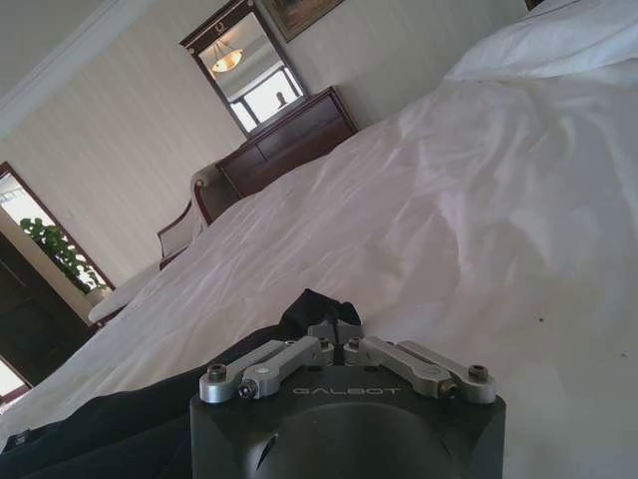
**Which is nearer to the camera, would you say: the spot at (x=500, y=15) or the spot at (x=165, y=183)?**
The spot at (x=500, y=15)

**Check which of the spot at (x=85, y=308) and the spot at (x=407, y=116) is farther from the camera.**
The spot at (x=85, y=308)

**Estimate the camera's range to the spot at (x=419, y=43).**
Approx. 3.20m

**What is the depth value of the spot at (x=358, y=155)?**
Approx. 1.10m

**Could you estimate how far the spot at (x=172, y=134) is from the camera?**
Approx. 3.72m

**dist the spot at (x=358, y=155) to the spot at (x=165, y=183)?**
Approx. 3.27m

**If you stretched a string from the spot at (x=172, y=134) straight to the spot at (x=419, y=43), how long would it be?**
Approx. 2.35m

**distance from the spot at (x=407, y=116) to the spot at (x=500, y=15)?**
Approx. 2.63m

